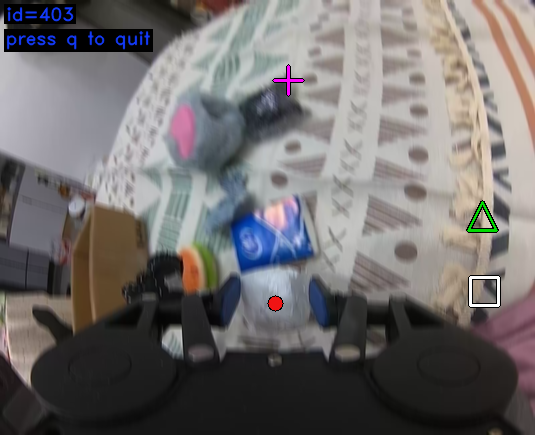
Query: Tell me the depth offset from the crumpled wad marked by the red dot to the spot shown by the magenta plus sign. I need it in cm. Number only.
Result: 11.8
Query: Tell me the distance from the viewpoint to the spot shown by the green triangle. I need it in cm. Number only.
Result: 13.1
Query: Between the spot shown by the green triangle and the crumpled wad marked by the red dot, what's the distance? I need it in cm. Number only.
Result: 15.3
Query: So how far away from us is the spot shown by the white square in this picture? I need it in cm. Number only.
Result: 12.1
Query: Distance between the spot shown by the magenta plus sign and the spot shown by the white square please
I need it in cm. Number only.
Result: 27.1
